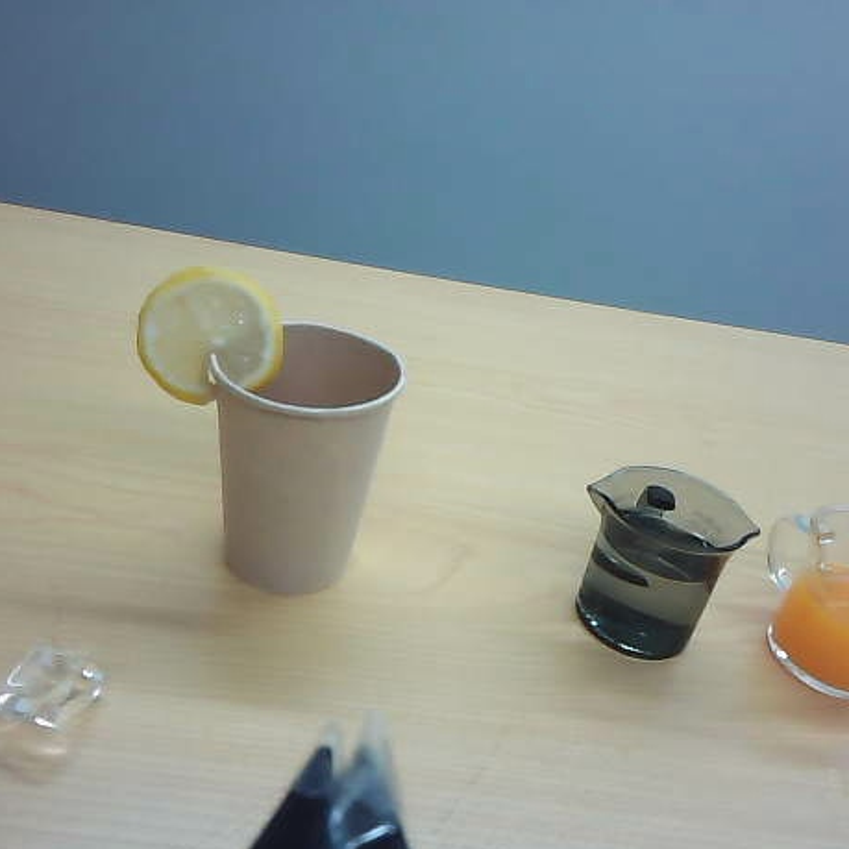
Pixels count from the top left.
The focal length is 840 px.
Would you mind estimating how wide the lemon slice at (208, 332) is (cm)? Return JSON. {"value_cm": 5.3}
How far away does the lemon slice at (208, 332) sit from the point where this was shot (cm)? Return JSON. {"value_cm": 30.4}
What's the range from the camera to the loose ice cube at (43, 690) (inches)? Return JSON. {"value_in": 11.0}
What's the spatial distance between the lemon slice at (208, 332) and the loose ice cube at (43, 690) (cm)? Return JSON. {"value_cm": 13.4}
